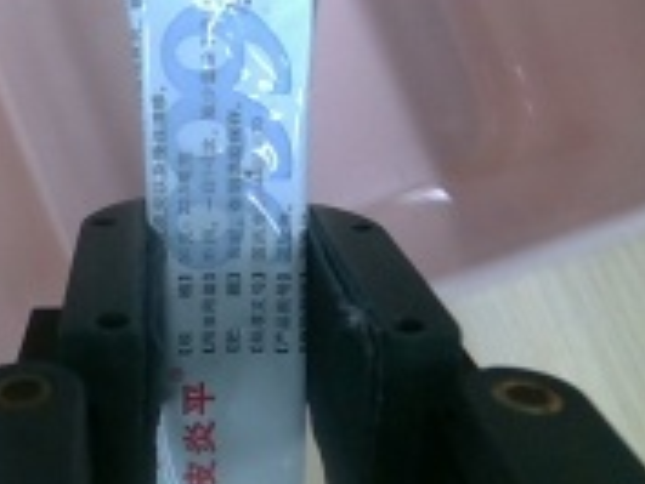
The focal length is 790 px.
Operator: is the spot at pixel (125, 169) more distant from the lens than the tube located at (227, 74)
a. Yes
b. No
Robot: a.
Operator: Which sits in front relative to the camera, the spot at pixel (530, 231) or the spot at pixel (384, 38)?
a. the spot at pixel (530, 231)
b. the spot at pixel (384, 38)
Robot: a.
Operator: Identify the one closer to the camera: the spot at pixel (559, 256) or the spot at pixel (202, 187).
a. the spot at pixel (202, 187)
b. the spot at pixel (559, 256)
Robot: a.
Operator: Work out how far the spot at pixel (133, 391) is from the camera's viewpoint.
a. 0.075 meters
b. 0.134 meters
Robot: a.
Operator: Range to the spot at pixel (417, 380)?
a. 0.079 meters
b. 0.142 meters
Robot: a.
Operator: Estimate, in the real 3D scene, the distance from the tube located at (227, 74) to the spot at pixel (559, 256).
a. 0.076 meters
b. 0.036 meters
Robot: a.
